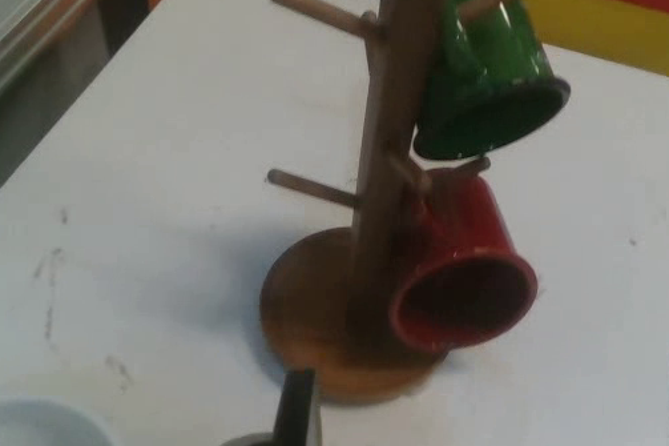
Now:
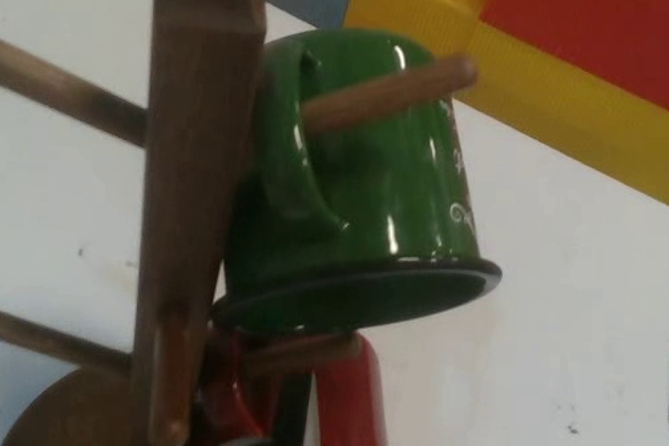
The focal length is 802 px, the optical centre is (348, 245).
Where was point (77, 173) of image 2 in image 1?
[245, 130]
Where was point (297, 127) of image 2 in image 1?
[458, 19]
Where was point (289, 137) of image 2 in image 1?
[455, 26]
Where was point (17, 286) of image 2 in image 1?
[231, 207]
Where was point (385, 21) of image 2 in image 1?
out of view
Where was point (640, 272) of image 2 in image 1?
[665, 130]
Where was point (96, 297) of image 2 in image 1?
[283, 206]
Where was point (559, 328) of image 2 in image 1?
[610, 177]
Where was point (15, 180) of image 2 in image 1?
[206, 141]
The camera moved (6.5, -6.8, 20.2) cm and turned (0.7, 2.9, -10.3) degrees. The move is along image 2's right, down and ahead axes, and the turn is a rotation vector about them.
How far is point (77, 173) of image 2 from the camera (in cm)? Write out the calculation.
In image 1: (245, 130)
Lens distortion: small
Corrected for the turn = (245, 130) rotated by (-0.7, -2.9, 10.3) degrees = (225, 119)
Disparity in x = 225 - 77 = 148 px
Pixels from centre = 225 - 348 = -123 px
Depth = (focal length * move right - pixels from centre * move ahead) / disparity = (802 * 6.5 - (-123) * 20.2) / 148 = (5213 - (-2484.6)) / 148 = 7697.6 / 148 = 52.0 cm
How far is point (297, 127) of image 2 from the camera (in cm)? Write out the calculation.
In image 1: (458, 19)
Lens distortion: small
Corrected for the turn = (458, 19) rotated by (-0.7, -2.9, 10.3) degrees = (454, 50)
Disparity in x = 454 - 297 = 157 px
Pixels from centre = 454 - 348 = 106 px
Depth = (focal length * move right - pixels from centre * move ahead) / disparity = (802 * 6.5 - 106 * 20.2) / 157 = (5213 - 2141.2) / 157 = 3071.8 / 157 = 19.6 cm
